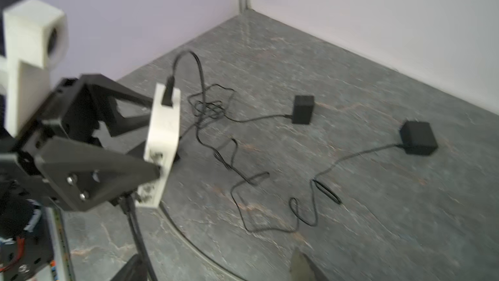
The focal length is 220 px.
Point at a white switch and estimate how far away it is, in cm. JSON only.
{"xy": [163, 129], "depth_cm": 17.0}
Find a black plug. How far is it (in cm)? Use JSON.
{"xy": [169, 93], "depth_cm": 19.0}
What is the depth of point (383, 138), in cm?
38.7
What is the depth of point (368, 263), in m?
0.285
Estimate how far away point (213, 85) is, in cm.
54.3
